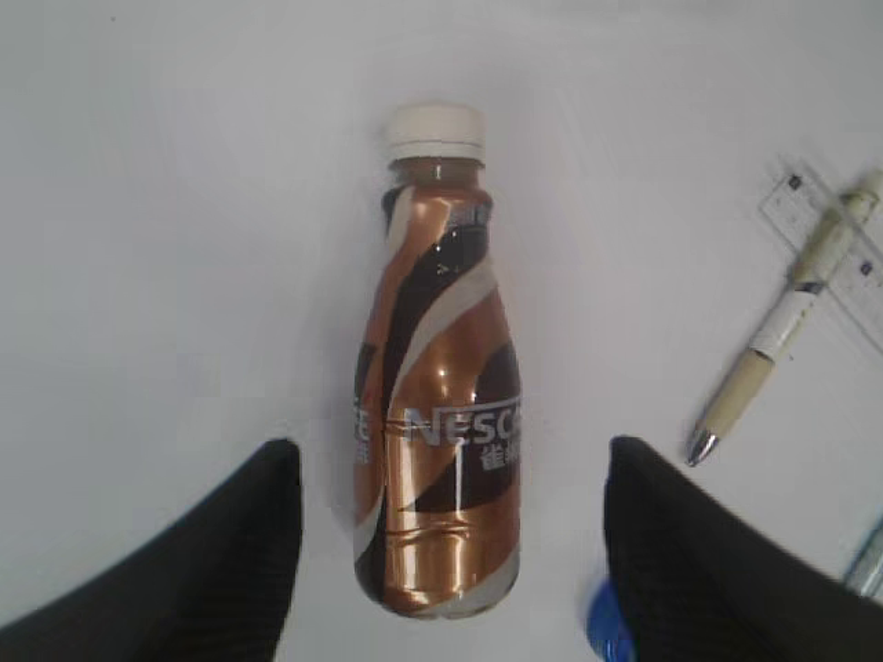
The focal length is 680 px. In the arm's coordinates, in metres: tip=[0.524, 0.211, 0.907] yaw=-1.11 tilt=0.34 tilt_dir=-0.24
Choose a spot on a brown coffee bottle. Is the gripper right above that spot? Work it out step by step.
Brown coffee bottle: at (442, 414)
Going straight down, the gripper lands at: (383, 378)
Error right in the picture: about 0.017 m
Error up in the picture: about -0.010 m
Picture right, in the arm's axes = (cos(yaw), sin(yaw)) = (cos(-1.11), sin(-1.11)) = (0.445, -0.896)
Picture up, in the arm's axes = (-sin(yaw), cos(yaw)) = (0.896, 0.445)
Move = error right * picture right + error up * picture up = 0.017 * (0.445, -0.896) + (-0.010) * (0.896, 0.445) = (-0.001, -0.020) m
New position = tip + move = (0.524, 0.211) + (-0.001, -0.020) = (0.523, 0.191) m
Distance to move = sqrt((-0.001)^2 + (-0.020)^2) = 0.02002 m
Lined up (within 0.02 m)? 0.02002 >= 0.02, so no
